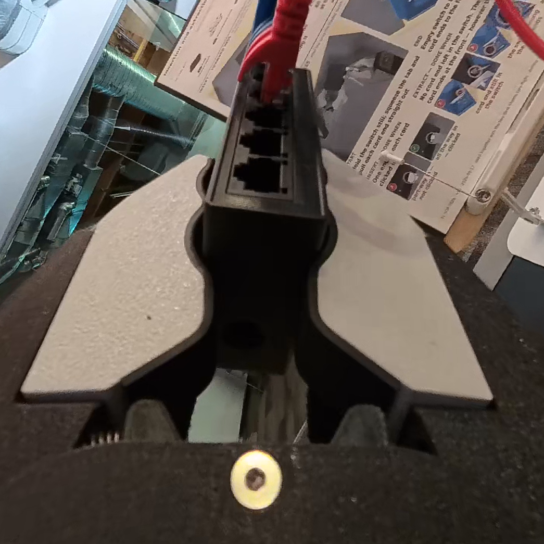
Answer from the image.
dist the instruction board near column 438, row 38 to the surface at column 404, row 106? Roughly is fine.
=> 70 millimeters
Depth to the black switch near column 265, row 173, please. Roughly is fine.
=> 92 millimeters
Could you estimate how far the instruction board near column 438, row 38 is from the camera? Roughly is fine.
=> 358 millimeters
Need depth of the surface at column 404, row 106 from the camera. Roughly is fine.
=> 375 millimeters
